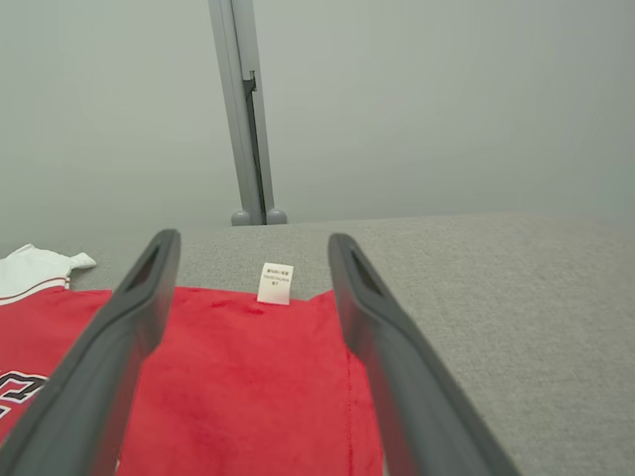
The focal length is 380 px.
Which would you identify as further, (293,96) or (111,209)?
(111,209)

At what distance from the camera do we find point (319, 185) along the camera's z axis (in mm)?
688

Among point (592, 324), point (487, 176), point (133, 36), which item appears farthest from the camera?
point (487, 176)

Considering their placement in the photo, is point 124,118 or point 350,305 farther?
point 124,118

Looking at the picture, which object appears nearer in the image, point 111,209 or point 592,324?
point 592,324

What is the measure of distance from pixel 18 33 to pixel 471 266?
0.75 meters

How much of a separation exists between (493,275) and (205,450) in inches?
10.06

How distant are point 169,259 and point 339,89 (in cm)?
57.2

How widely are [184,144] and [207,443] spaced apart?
55.3 cm

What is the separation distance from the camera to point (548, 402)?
9.03 inches

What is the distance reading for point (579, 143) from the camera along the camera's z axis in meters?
0.65

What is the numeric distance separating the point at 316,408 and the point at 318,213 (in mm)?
518

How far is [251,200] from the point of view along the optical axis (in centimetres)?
70.7

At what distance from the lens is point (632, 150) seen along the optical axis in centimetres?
65.9

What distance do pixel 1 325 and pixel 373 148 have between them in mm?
566

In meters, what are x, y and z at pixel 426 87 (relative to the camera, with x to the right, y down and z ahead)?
(0.167, -0.235, 0.603)

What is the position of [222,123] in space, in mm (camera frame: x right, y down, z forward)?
(-163, -198, 624)

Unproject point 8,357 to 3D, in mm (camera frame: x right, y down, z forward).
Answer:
(-227, 90, 245)

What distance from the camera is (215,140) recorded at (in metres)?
0.64

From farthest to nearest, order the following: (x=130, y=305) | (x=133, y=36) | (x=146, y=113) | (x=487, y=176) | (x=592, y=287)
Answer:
(x=487, y=176) > (x=146, y=113) > (x=133, y=36) > (x=592, y=287) > (x=130, y=305)

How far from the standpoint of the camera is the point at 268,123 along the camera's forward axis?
0.63 meters

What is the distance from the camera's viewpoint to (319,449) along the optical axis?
0.20 metres

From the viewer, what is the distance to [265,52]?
568mm
